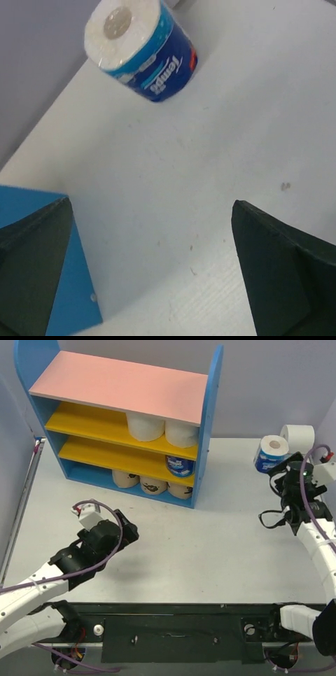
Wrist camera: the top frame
Q1. depth from camera for the blue-wrapped roll at [143, 45]
[millimetres] Digits only.
A1. 328

Q2. Is the pointing axis of your fingers within 30 mm of the blue-wrapped roll at [143, 45]? True or false?
A2. False

